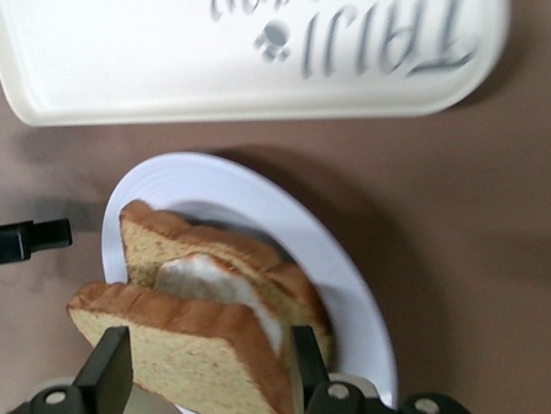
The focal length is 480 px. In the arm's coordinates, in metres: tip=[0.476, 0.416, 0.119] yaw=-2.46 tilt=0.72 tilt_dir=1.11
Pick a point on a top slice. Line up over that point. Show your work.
Top slice: at (190, 337)
Spot straight below the gripper: (329, 242)
Offset right in the image ~ -0.051 m
Offset up in the image ~ -0.054 m
Image right, in the arm's axes = (cos(yaw), sin(yaw)) = (cos(-2.46), sin(-2.46)) = (-0.777, -0.630)
Image up, in the arm's axes = (-sin(yaw), cos(yaw)) = (0.630, -0.777)
Move = offset right * image right + offset up * image up = -0.051 * (-0.777, -0.630) + (-0.054) * (0.630, -0.777) = (0.006, 0.074) m
Target = tip + move = (0.476, 0.416) + (0.006, 0.074) = (0.482, 0.490) m
Length of the move = sqrt(0.006**2 + 0.074**2) = 0.074 m
Lined up before the move (within 0.02 m)? 0.074 >= 0.02, so no
